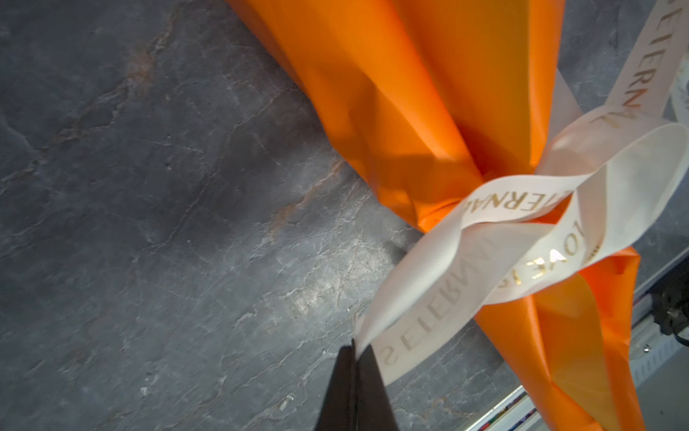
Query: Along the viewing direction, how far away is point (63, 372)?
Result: 0.148 metres
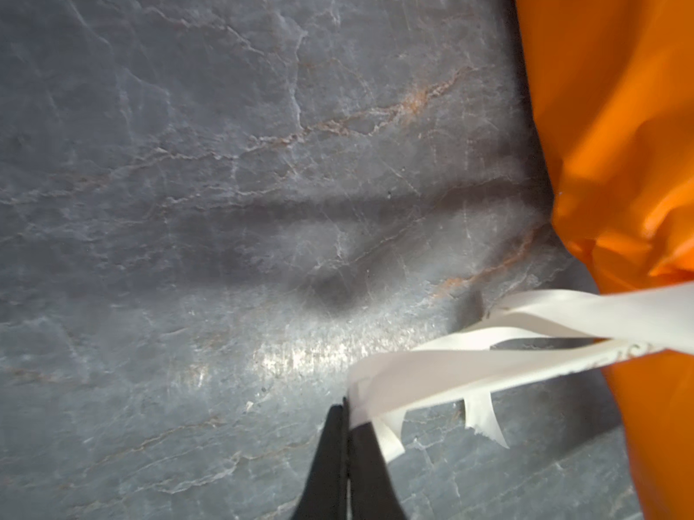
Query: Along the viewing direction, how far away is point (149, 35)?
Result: 0.115 metres
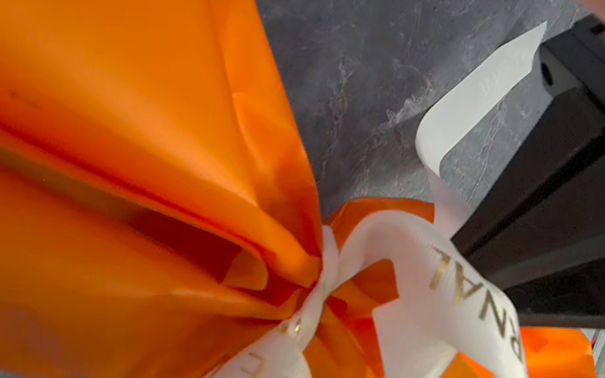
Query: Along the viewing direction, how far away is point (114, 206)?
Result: 0.113 metres
